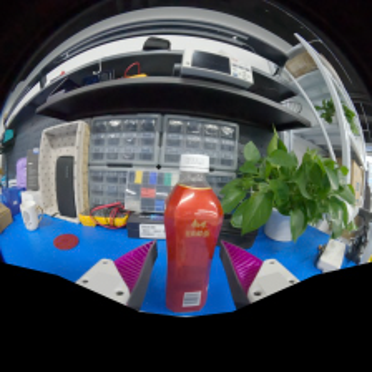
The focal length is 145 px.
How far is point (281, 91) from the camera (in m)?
0.516
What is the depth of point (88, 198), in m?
0.463
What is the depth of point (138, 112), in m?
0.585
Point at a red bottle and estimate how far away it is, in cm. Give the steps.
Position in the image: (193, 246)
Endpoints: (166, 233), (218, 233)
Size in pixels = 218 - 166 = 52 px
True size ≈ 5.1 cm
Distance from the camera = focal length * true size / size in pixels = 145 * 5.1 / 52 = 14.2 cm
